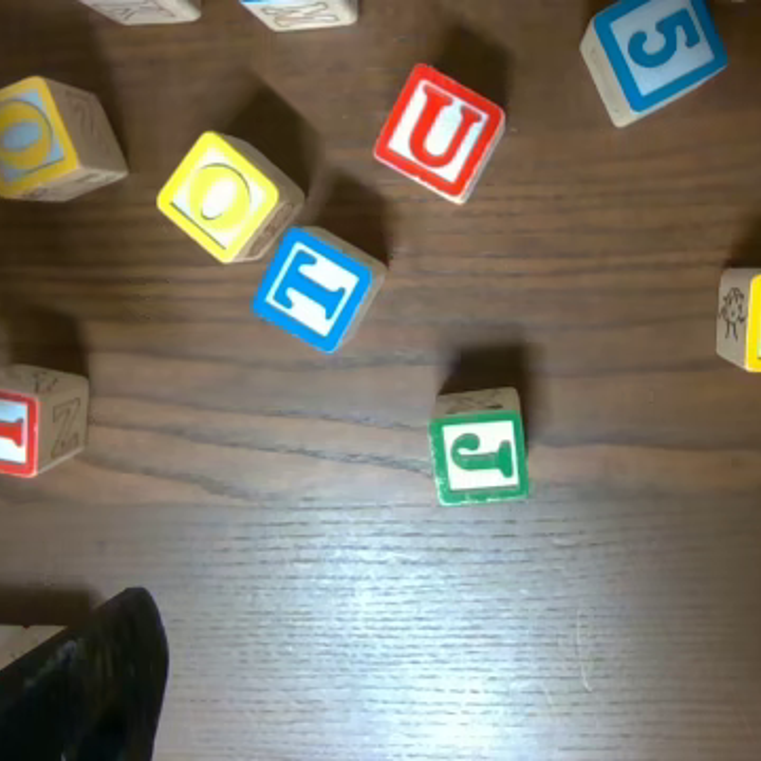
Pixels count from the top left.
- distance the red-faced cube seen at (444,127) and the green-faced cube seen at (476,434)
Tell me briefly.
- That's roughly 3.7 inches.
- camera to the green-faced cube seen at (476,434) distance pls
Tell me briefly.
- I'd say 8.7 inches.
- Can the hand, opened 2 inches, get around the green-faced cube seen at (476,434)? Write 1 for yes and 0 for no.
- 1
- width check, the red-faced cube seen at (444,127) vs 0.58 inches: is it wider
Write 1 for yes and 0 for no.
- 1
